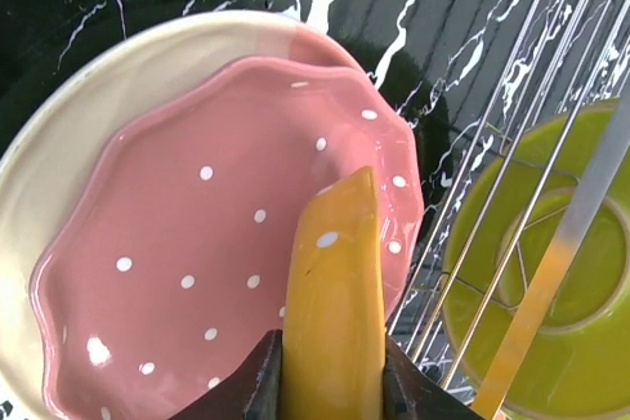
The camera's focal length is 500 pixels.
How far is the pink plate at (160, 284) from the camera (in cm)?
20.9
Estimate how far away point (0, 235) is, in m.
0.158
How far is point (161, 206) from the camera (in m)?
0.185
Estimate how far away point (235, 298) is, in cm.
22.8
